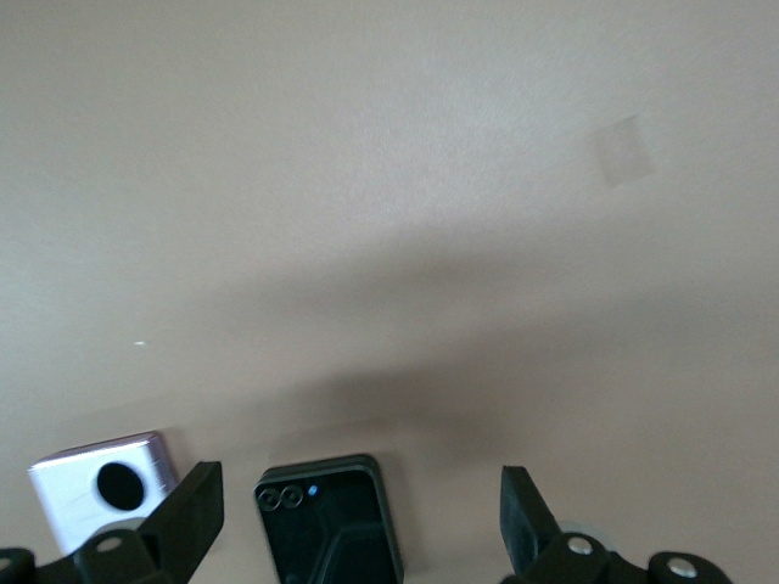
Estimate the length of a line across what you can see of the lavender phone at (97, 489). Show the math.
Real size ~ 8.1 cm
Edges: (44, 510), (169, 461)
Apparent size = sqrt((169 - 44)**2 + (510 - 461)**2) = 134 px
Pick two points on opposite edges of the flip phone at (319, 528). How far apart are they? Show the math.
Real size ~ 7.3 cm
Edges: (267, 538), (390, 515)
Apparent size = sqrt((390 - 267)**2 + (538 - 515)**2) = 125 px
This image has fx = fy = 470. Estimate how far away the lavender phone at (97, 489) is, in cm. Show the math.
Distance from the camera = focal length * real size / apparent size = 470 * 8.1 / 134 = 28.4 cm
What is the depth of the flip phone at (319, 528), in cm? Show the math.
Distance from the camera = focal length * real size / apparent size = 470 * 7.3 / 125 = 27.4 cm
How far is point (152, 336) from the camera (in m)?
0.269
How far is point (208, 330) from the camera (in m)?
0.265
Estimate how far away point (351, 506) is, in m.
0.262
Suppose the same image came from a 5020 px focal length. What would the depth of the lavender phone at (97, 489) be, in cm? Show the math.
Distance from the camera = focal length * real size / apparent size = 5020 * 8.1 / 134 = 303.4 cm
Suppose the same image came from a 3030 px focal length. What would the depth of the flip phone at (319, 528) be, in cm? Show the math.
Distance from the camera = focal length * real size / apparent size = 3030 * 7.3 / 125 = 177.0 cm
